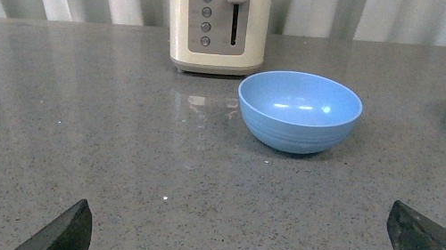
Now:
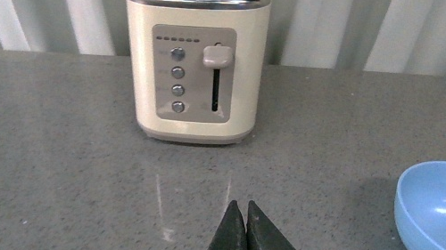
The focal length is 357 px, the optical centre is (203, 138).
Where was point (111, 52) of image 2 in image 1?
[140, 23]
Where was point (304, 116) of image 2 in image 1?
[302, 65]
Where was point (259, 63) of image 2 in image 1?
[267, 7]
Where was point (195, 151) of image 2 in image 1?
[216, 81]
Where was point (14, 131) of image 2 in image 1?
[71, 67]
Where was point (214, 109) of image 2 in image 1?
[232, 44]
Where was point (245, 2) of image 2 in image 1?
out of view
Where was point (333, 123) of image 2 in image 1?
[325, 70]
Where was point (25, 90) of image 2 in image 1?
[73, 45]
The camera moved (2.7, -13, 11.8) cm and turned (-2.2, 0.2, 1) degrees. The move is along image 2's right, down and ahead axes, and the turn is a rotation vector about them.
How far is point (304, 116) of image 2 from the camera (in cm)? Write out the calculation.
Same point in image 1: (302, 65)
Lens distortion: small
Corrected for the turn = (302, 65) rotated by (2.2, -0.2, -1) degrees = (300, 49)
Shift in y = 49 - 116 = -67 px
Pixels from centre = 49 - 138 = -89 px
Depth = (focal length * move down - pixels from centre * move ahead) / shift = (357 * (-13) - (-89) * 11.8) / (-67) = (-4641 - (-1050.2)) / (-67) = -3590.8 / (-67) = 53.6 cm
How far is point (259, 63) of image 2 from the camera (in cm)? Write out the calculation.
Same point in image 1: (267, 7)
Lens distortion: small
Corrected for the turn = (267, 7) rotated by (2.2, -0.2, -1) degrees = (264, -10)
Shift in y = -10 - 63 = -73 px
Pixels from centre = -10 - 138 = -148 px
Depth = (focal length * move down - pixels from centre * move ahead) / shift = (357 * (-13) - (-148) * 11.8) / (-73) = (-4641 - (-1746.4)) / (-73) = -2894.6 / (-73) = 39.7 cm
